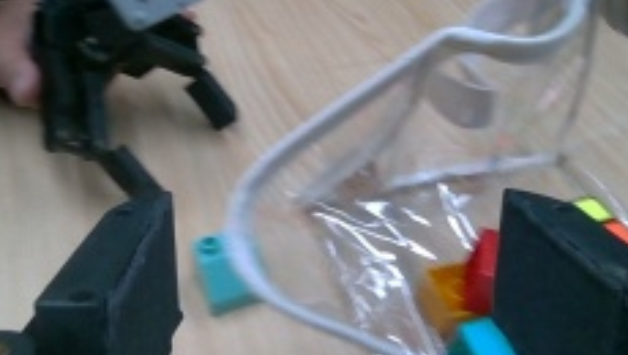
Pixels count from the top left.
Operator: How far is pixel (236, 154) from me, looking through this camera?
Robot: 406mm
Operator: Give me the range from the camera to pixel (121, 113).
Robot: 422mm
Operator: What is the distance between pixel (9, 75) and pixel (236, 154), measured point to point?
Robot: 147mm
